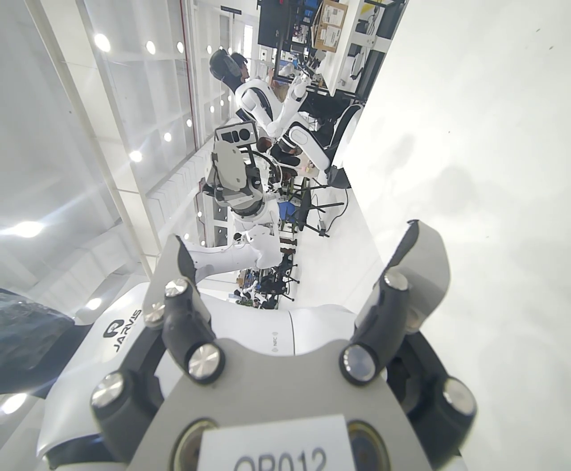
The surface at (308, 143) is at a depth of 1.73 m.
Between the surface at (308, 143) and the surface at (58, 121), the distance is 3.57 m.
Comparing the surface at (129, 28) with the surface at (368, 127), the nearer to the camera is the surface at (368, 127).
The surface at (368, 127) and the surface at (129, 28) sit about 4.86 m from each other.
